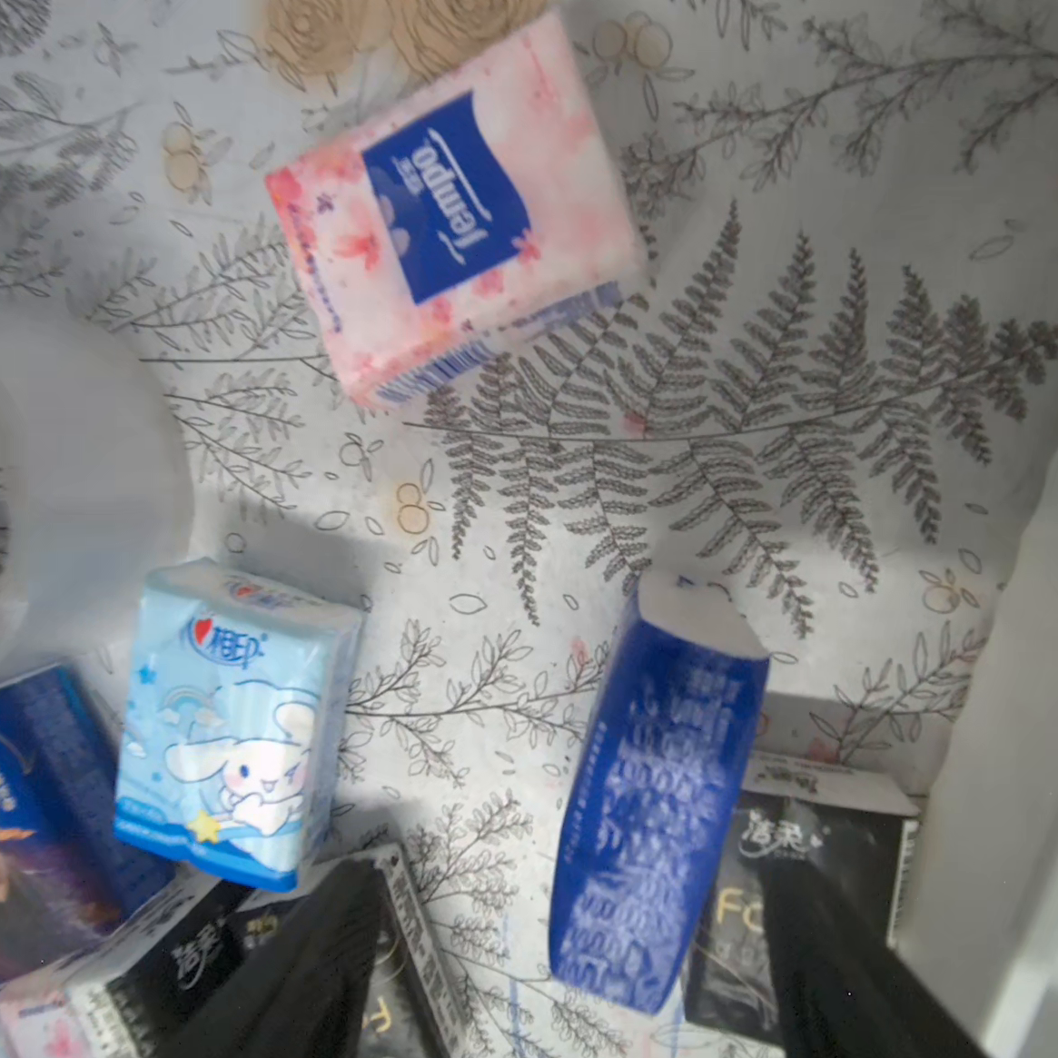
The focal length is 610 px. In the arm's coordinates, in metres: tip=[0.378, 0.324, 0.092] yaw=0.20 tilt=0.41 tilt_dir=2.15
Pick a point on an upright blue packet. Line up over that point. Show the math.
Upright blue packet: pixel (653, 803)
Going straight down, the gripper lands at: (594, 814)
Offset right in the picture ≈ 0.011 m
Offset up in the picture ≈ 0.003 m
Picture right, in the arm's axes = (cos(yaw), sin(yaw)) = (cos(0.20), sin(0.20)) = (0.980, 0.199)
Picture up, in the arm's axes = (-sin(yaw), cos(yaw)) = (-0.199, 0.980)
Move = offset right * picture right + offset up * picture up = 0.011 * (0.980, 0.199) + 0.003 * (-0.199, 0.980) = (0.010, 0.005) m
New position = tip + move = (0.378, 0.324) + (0.010, 0.005) = (0.388, 0.329) m
Distance to move = sqrt(0.010^2 + 0.005^2) = 0.011 m
Lined up to begin with (within 0.02 m)? 0.011 < 0.02, so yes
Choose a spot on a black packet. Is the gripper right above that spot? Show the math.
Black packet: pixel (831, 841)
Going straight down, the gripper lands at: (594, 814)
Offset right in the picture ≈ 0.052 m
Offset up in the picture ≈ -0.017 m
Picture right, in the arm's axes = (cos(yaw), sin(yaw)) = (cos(0.20), sin(0.20)) = (0.980, 0.199)
Picture up, in the arm's axes = (-sin(yaw), cos(yaw)) = (-0.199, 0.980)
Move = offset right * picture right + offset up * picture up = 0.052 * (0.980, 0.199) + (-0.017) * (-0.199, 0.980) = (0.054, -0.006) m
New position = tip + move = (0.378, 0.324) + (0.054, -0.006) = (0.432, 0.318) m
Distance to move = sqrt(0.054^2 + (-0.006)^2) = 0.054 m
Lined up (within 0.02 m)? 0.054 >= 0.02, so no
